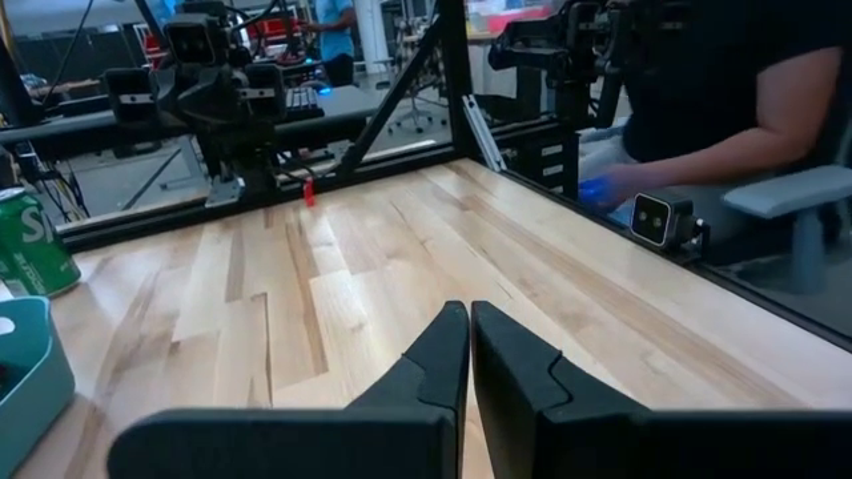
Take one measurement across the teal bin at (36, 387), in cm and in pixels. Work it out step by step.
Actual size ≈ 10.6 cm
Opposite edges: (37, 297), (37, 441)
Size in pixels = 441 − 297 = 144 px
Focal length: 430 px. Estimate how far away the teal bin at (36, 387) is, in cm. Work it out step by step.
Distance from the camera = focal length × actual size ÷ size in pixels = 430 × 10.6 ÷ 144 = 31.7 cm
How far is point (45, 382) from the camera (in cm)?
30.4
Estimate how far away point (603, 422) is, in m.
0.042
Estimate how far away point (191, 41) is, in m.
0.471
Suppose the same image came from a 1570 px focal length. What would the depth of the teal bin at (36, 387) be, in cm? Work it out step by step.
Distance from the camera = focal length × actual size ÷ size in pixels = 1570 × 10.6 ÷ 144 = 115.6 cm
